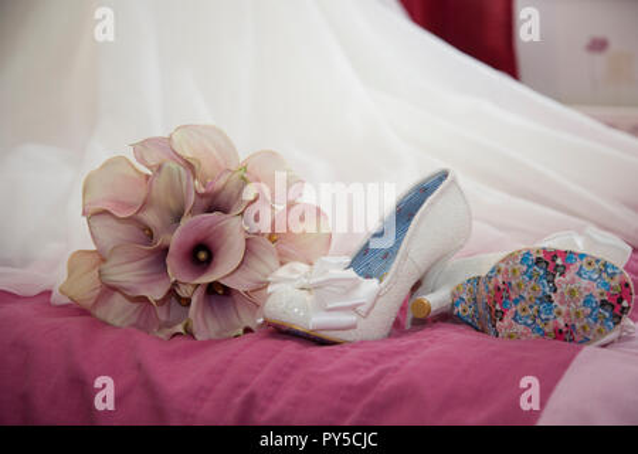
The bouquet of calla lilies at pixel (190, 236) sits 803 mm from the camera.
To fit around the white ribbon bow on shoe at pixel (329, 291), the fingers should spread 91 mm.
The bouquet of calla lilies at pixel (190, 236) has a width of 245 mm.
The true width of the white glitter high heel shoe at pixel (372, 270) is 65 mm.
